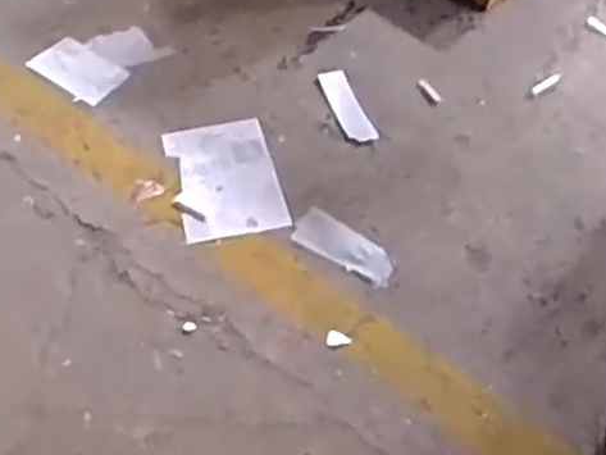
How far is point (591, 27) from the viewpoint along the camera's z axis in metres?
2.123

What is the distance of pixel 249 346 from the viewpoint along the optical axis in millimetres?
1563

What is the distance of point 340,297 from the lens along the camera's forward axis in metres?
1.615

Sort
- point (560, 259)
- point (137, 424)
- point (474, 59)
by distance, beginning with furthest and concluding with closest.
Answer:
point (474, 59) > point (560, 259) > point (137, 424)

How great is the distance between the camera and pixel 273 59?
1972 millimetres

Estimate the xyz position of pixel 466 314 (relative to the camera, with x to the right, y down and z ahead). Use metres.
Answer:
(0.301, 0.162, 1.618)

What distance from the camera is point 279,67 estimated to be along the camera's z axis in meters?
1.954

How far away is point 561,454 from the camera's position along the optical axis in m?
1.417

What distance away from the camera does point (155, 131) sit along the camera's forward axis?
184.1 cm

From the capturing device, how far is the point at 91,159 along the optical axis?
1.768 m

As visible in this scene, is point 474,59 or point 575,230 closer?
point 575,230

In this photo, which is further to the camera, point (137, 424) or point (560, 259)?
point (560, 259)

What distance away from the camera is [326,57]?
1982mm

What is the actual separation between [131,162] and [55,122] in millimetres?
198

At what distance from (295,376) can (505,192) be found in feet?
1.802

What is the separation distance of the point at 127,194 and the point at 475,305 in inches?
27.75

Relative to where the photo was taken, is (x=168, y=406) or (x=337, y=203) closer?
(x=168, y=406)

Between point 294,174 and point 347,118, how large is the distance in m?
0.197

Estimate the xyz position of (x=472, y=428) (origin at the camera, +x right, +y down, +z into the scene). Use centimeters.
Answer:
(28.2, 33.7, 145.8)

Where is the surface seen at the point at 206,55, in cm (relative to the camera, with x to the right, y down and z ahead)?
(-21.7, -38.5, 196.6)

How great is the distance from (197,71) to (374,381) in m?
0.826

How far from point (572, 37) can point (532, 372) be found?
3.126 ft

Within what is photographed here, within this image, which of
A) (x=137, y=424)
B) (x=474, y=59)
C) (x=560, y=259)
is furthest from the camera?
(x=474, y=59)
